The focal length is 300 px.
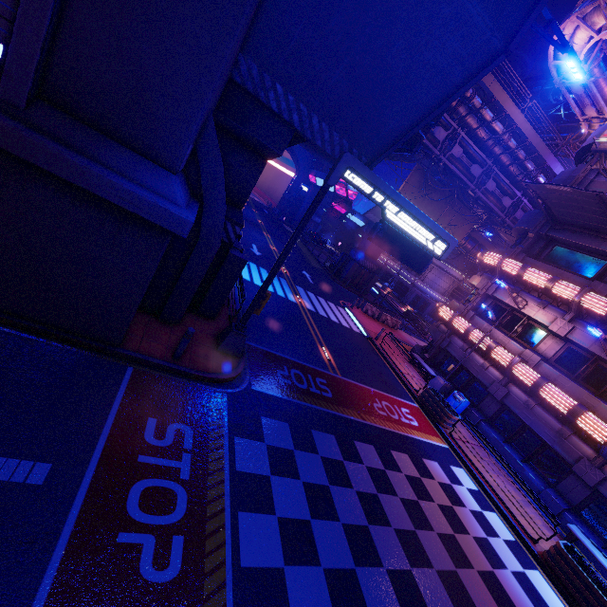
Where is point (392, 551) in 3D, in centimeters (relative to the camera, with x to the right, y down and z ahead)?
(218, 609, 746)

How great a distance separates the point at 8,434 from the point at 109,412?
1.58 meters

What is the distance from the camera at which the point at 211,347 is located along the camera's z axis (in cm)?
1005

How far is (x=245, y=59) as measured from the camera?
320 inches

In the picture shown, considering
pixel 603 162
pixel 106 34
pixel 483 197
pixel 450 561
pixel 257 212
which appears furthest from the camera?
pixel 257 212

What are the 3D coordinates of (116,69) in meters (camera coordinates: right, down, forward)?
(-3.50, -4.36, 5.66)

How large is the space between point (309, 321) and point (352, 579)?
506 inches

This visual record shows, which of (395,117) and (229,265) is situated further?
(229,265)

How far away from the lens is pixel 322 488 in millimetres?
7895

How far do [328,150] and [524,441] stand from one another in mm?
17615

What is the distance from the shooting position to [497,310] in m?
20.2

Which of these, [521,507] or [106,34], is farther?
[521,507]

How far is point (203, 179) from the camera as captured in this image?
320 inches

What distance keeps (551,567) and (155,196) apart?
16.3m

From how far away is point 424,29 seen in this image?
6.80 metres

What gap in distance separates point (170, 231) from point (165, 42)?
3.45 meters

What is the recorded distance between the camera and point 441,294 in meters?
49.2

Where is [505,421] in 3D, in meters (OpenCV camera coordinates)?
(11.46, 6.71, 17.25)

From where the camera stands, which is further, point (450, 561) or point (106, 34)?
point (450, 561)

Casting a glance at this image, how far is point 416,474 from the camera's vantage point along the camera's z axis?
10875 mm

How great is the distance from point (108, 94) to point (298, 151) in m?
54.1

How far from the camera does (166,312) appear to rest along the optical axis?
31.5ft

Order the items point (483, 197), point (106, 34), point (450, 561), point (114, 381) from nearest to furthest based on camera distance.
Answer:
point (106, 34), point (114, 381), point (450, 561), point (483, 197)
